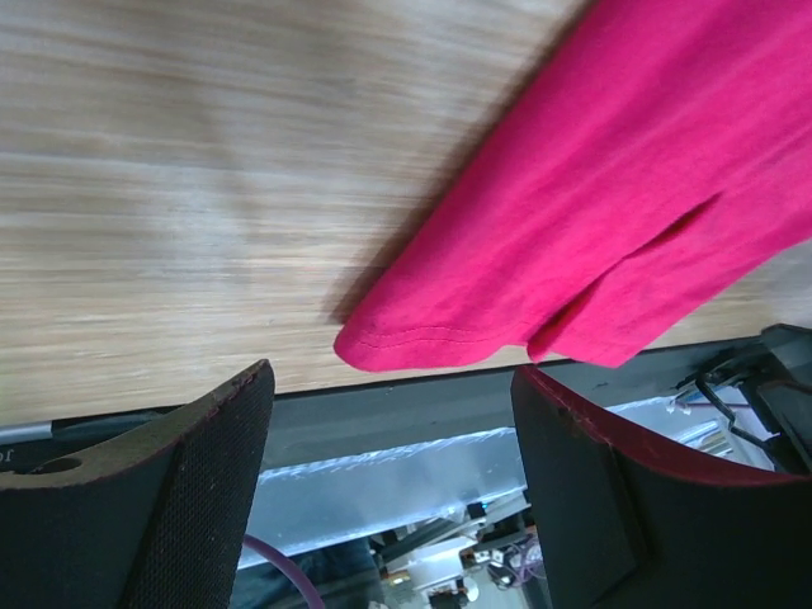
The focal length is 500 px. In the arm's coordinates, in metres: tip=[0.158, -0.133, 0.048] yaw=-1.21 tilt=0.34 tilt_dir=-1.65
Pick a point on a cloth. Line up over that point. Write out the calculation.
Cloth: at (643, 176)
Spot straight below the gripper: (360, 263)
Gap right in the picture ≈ 0.096 m
Gap up in the picture ≈ 0.020 m
Picture right, in the arm's axes = (cos(yaw), sin(yaw)) = (cos(-1.21), sin(-1.21)) = (0.353, -0.936)
Picture up, in the arm's axes = (-sin(yaw), cos(yaw)) = (0.936, 0.353)
Move = gap right × picture right + gap up × picture up = 0.096 × (0.353, -0.936) + 0.020 × (0.936, 0.353) = (0.053, -0.083) m
Target = tip + move = (0.158, -0.133) + (0.053, -0.083) = (0.211, -0.216) m
Length of the move = √(0.053² + (-0.083)²) = 0.098 m
Already lined up (within 0.02 m)? 0.098 ≥ 0.02, so no
